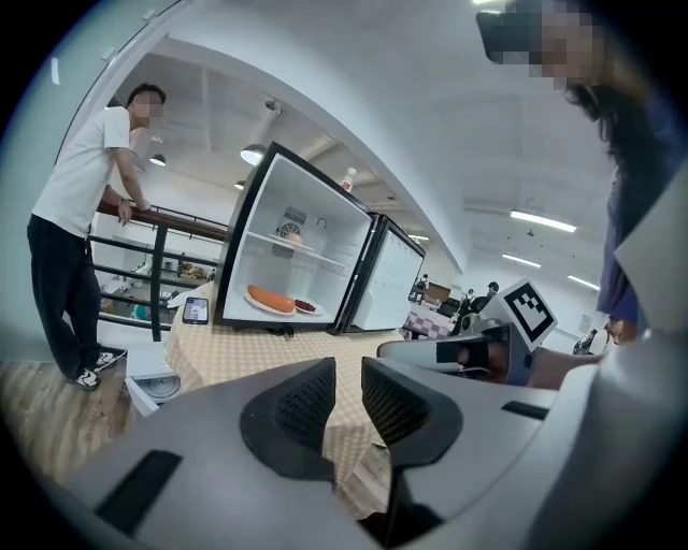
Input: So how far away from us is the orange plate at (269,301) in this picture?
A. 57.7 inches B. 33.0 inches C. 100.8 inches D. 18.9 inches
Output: D
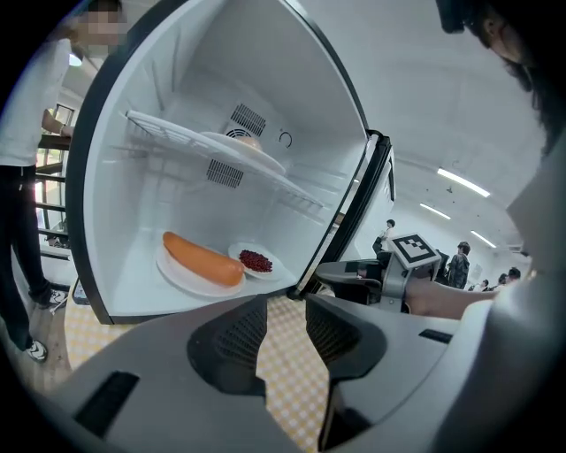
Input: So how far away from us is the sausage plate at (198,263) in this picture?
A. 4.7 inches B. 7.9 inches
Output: B
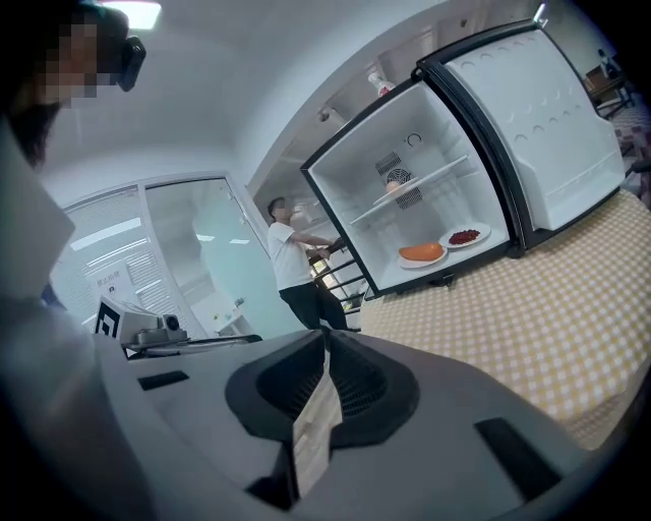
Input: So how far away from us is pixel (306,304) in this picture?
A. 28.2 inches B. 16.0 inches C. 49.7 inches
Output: C
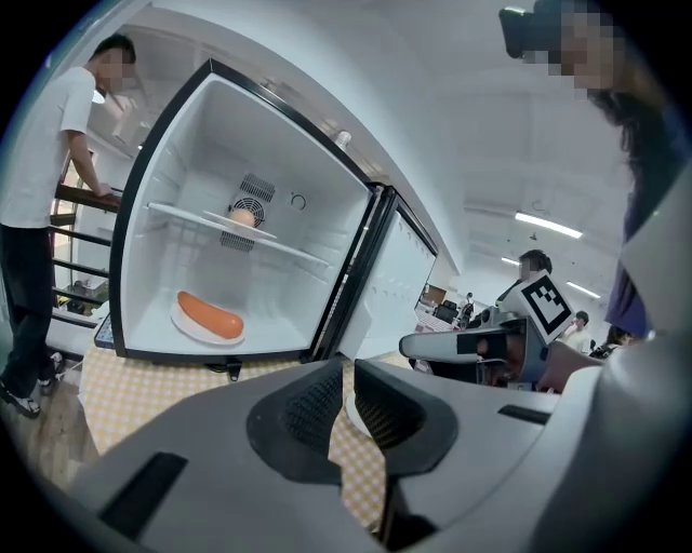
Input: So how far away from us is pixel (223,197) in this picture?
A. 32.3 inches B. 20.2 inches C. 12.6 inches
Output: C
